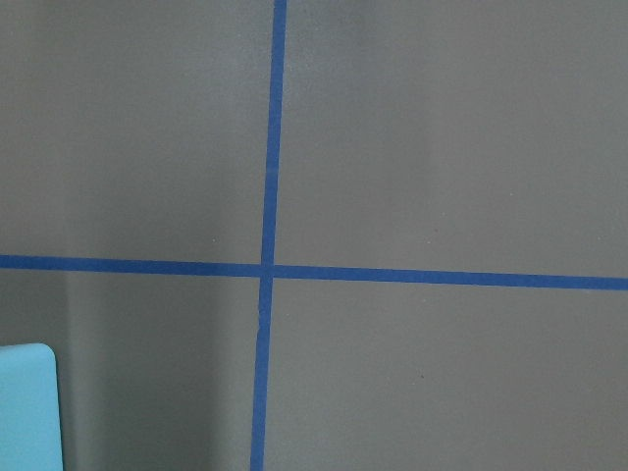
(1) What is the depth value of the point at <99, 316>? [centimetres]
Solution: 34.1 centimetres
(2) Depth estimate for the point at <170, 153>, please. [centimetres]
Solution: 35.1 centimetres
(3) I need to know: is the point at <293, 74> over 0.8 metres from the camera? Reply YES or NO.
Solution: NO
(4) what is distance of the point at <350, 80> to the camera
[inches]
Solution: 14.4 inches
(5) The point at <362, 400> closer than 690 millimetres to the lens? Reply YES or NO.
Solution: YES
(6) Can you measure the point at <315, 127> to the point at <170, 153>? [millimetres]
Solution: 115 millimetres
